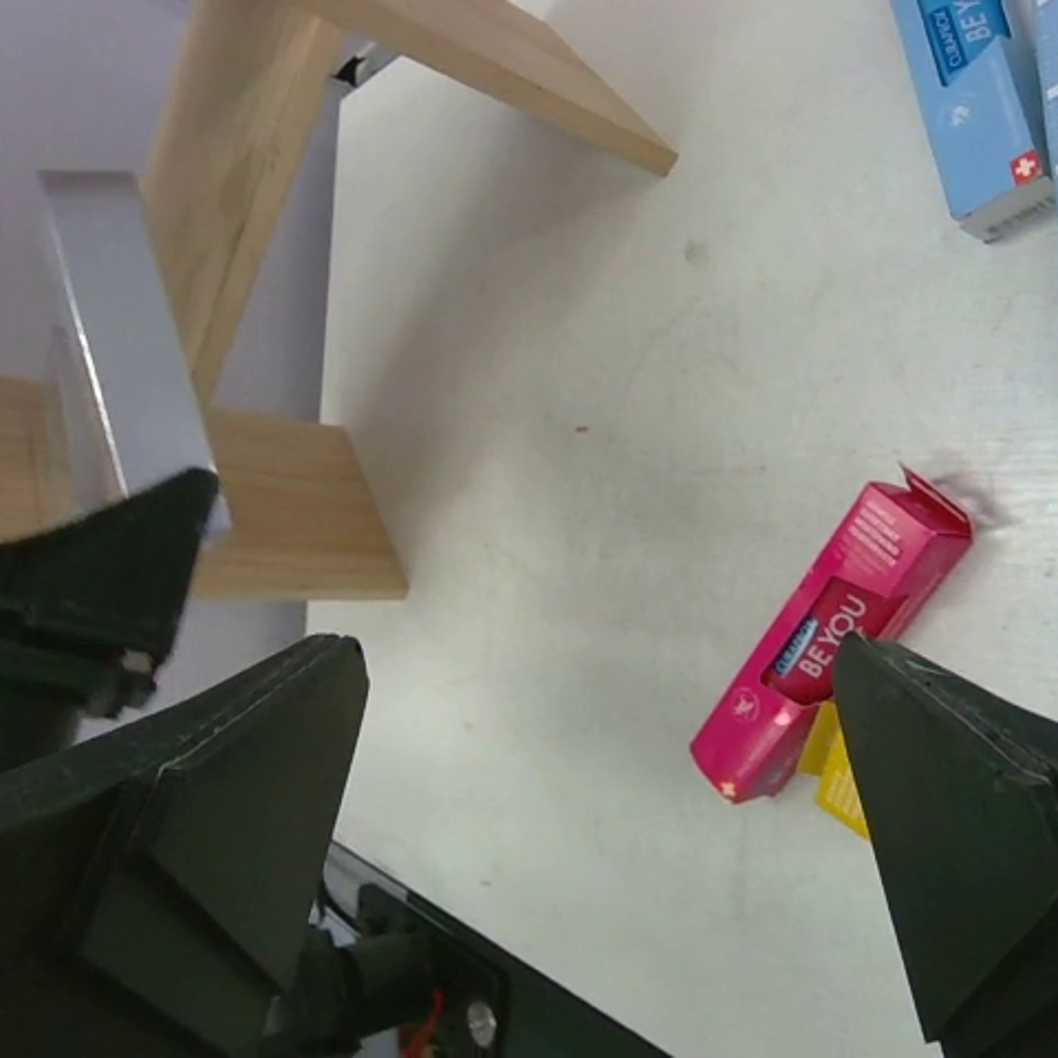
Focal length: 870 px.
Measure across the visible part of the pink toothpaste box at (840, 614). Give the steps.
Real size ≈ 16.7 cm
Edges: (712, 781), (938, 490)
Size in pixels = sqrt((938 - 712)^2 + (781 - 490)^2) = 368 px
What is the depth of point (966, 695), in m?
0.108
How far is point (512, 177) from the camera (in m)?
0.628
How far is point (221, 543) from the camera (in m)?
0.629
